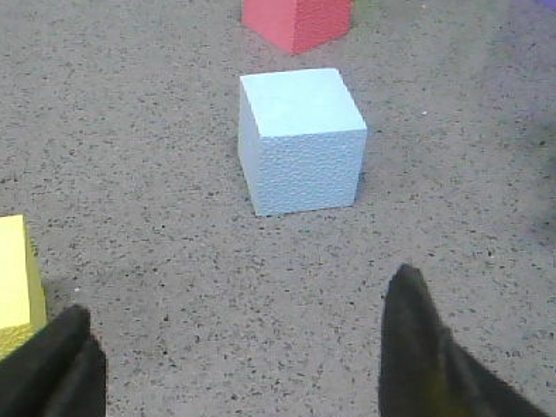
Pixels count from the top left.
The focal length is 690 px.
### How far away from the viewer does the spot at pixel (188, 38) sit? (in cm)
It's about 54.0 cm away.

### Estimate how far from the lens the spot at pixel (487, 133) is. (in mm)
It's about 471 mm away.

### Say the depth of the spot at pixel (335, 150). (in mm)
Maybe 378 mm.

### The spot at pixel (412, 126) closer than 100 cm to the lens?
yes

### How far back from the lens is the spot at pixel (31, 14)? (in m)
Roughly 0.551 m.

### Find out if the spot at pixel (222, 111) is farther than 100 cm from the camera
no

